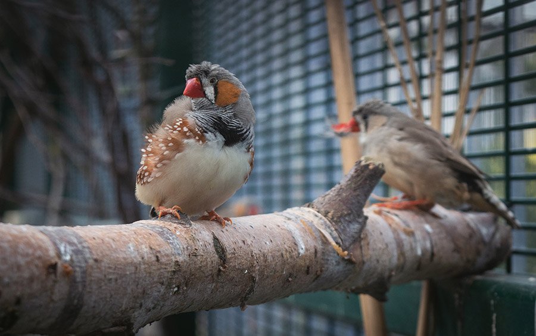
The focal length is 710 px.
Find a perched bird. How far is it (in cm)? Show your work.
Position in the image: (421, 162)
Edges: (354, 116), (516, 227)
Span in pixels = sqrt((516 - 354)^2 + (227 - 116)^2) = 196 px
Actual span: about 10.3 cm
Distance = focal length * actual span / span in pixels = 710 * 10.3 / 196 = 37.3 cm
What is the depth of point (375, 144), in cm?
38.8
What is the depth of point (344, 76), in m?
0.374
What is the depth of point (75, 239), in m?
0.237
